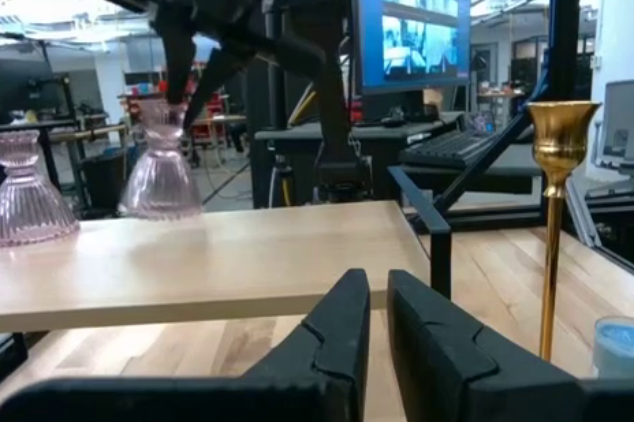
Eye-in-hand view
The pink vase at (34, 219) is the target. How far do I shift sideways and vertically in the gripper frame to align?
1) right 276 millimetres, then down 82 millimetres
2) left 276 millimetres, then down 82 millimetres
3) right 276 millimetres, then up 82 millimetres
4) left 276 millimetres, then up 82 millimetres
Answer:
2
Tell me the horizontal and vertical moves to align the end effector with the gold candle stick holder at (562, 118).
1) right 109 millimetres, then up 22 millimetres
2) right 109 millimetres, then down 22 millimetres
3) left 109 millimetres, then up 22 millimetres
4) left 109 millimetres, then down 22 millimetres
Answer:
1
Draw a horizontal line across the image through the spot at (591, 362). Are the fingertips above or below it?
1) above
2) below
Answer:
1
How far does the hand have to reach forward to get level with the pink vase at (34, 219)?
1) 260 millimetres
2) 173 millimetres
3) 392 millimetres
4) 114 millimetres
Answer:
1
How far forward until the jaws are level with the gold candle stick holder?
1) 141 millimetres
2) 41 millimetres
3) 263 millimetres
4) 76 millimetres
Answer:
1
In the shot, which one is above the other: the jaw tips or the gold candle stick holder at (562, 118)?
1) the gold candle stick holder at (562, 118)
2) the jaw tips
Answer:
1
